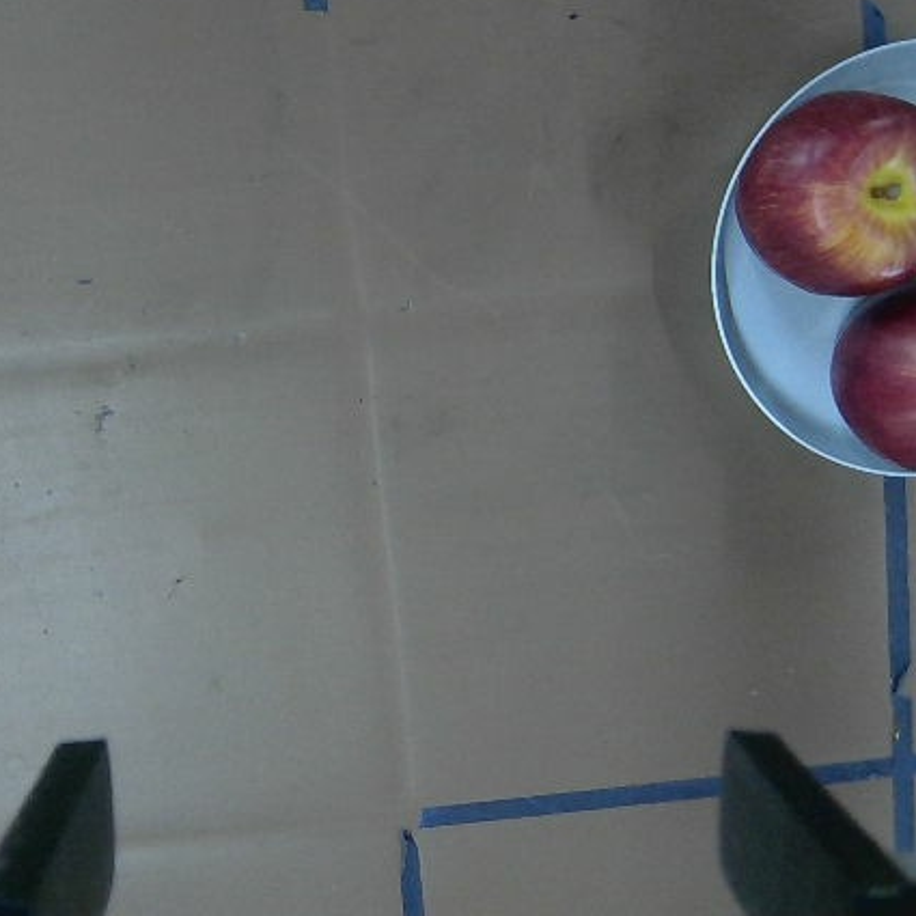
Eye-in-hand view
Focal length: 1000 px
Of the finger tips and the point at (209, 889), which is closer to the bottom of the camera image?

The point at (209, 889)

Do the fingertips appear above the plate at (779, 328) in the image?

No

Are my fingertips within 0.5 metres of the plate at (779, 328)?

Yes

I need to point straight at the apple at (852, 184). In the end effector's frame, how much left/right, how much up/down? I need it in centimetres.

Right 17.6 centimetres, up 11.8 centimetres

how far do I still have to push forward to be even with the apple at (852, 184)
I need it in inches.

8.5 inches

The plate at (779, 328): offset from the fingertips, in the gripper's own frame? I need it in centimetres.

Right 18.1 centimetres, up 6.3 centimetres, forward 28.3 centimetres

